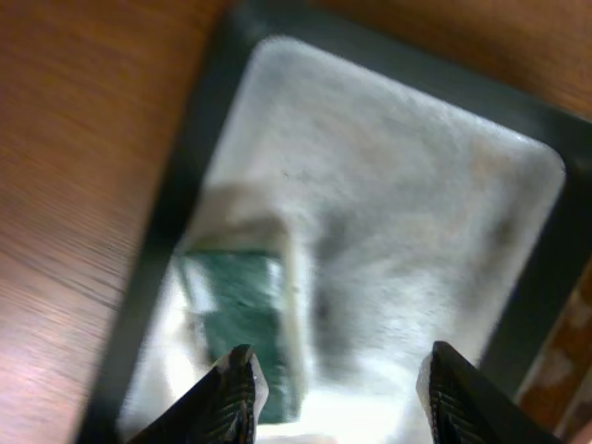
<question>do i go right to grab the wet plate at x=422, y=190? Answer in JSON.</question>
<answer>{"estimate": true}</answer>
